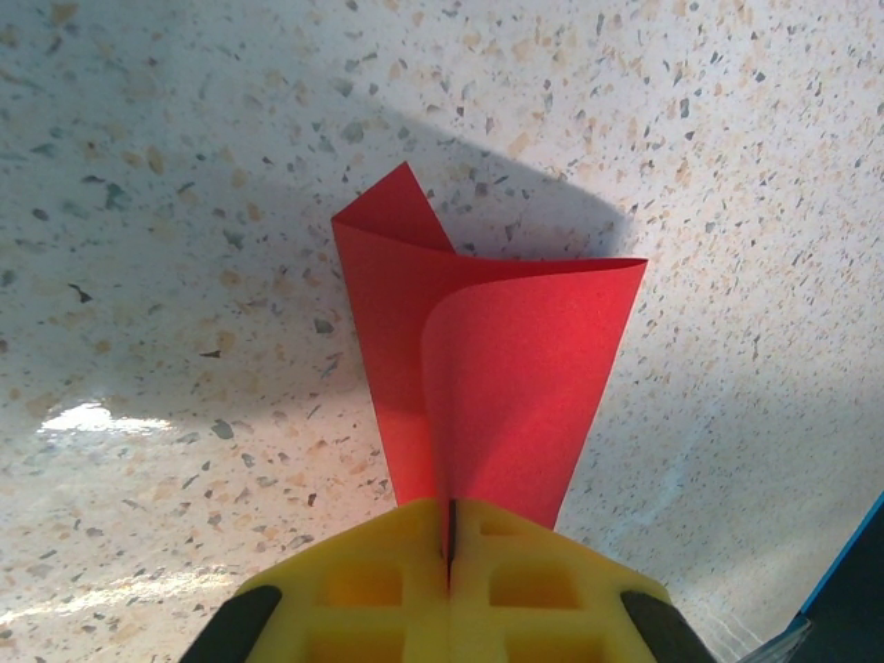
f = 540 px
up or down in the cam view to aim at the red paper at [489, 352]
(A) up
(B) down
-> (A)
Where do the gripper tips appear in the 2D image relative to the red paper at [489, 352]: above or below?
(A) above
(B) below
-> (B)
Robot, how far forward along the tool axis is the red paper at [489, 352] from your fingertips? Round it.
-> 4 cm
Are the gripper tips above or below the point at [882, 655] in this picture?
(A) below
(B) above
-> (B)
